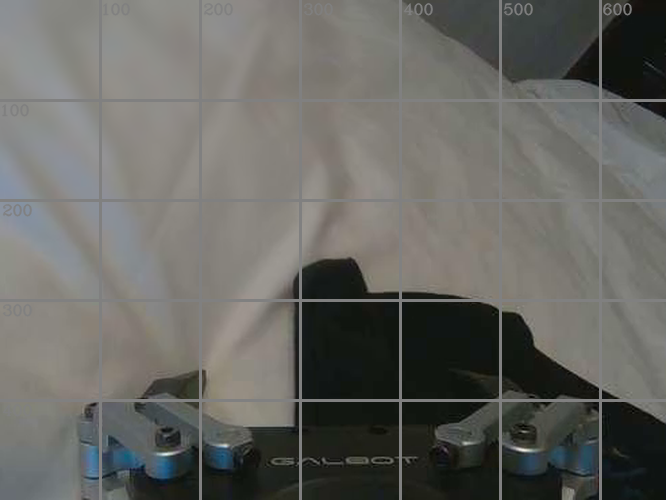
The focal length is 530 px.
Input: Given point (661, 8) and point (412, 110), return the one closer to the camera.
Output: point (412, 110)
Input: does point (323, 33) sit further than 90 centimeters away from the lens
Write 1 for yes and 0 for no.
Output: 0
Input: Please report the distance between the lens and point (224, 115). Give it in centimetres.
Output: 30.8 centimeters
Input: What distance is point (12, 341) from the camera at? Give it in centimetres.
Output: 15.1 centimeters
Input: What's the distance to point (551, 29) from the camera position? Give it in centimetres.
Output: 316.7 centimeters
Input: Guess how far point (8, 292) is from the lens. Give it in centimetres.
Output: 16.3 centimeters
